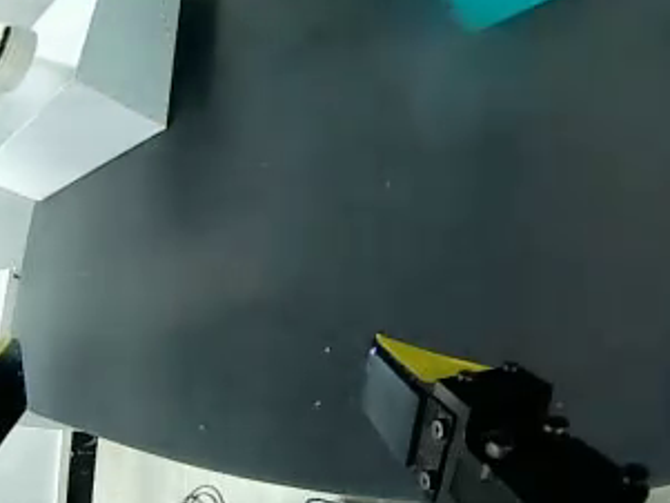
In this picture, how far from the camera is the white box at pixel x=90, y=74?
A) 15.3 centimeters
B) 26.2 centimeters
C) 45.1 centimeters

C

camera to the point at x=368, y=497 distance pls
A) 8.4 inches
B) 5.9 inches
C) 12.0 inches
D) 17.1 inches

C

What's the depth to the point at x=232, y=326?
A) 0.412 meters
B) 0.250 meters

A

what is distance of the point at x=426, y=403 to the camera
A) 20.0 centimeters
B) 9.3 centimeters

B

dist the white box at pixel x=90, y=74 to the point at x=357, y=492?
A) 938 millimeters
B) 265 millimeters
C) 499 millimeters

C

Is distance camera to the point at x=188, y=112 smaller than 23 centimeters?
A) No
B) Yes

A

